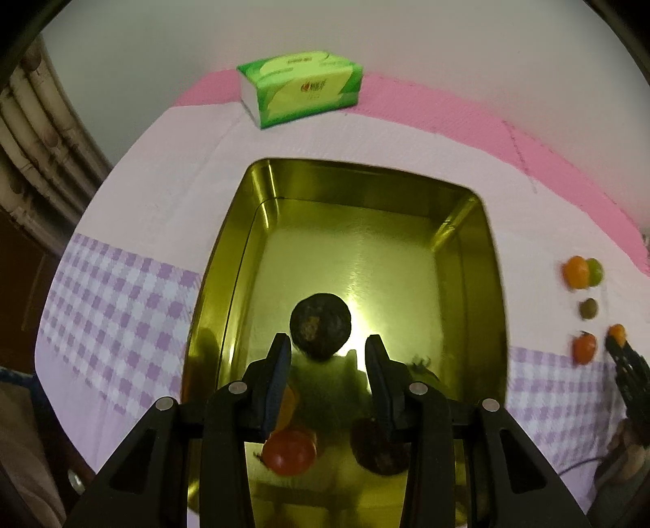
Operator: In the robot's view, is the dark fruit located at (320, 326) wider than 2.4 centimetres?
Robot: Yes
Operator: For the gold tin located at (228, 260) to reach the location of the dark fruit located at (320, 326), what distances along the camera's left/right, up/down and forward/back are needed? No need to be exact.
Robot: 6 centimetres to the right, 4 centimetres down, 1 centimetre back
